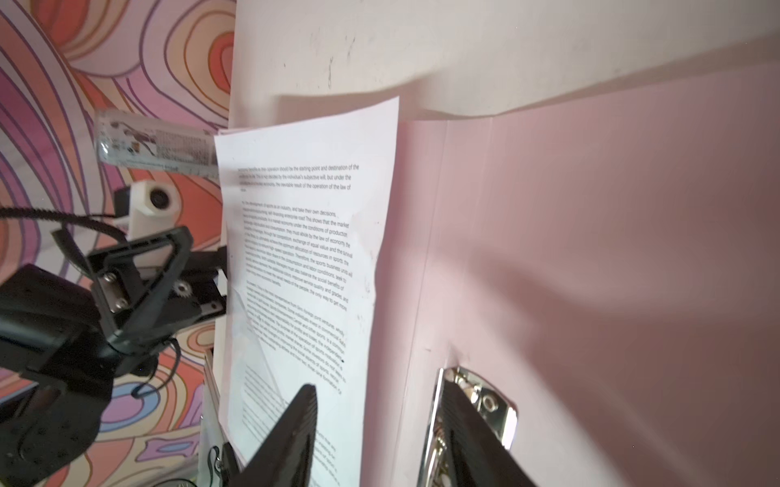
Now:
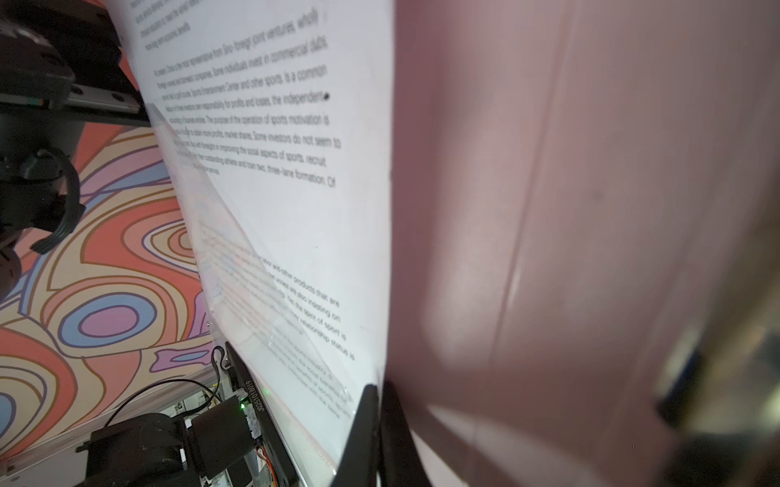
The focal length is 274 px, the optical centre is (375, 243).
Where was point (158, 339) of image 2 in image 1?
[152, 428]
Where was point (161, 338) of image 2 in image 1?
[155, 427]
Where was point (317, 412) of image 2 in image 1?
out of view
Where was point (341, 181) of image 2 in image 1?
[339, 423]
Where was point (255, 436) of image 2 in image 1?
out of view
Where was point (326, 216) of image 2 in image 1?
[330, 429]
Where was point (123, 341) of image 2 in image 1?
[123, 428]
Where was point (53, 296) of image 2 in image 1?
hidden
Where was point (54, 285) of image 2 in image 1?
hidden
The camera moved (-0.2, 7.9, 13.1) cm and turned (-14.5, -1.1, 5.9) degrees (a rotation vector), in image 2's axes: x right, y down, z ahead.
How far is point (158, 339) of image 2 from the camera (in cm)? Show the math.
In image 1: (152, 428)
Lens distortion: small, but non-square pixels can throw off triangulation
Estimated depth ≈ 53.6 cm
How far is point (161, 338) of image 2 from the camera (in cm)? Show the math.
In image 1: (155, 427)
Lens distortion: small, but non-square pixels can throw off triangulation
Estimated depth ≈ 53.9 cm
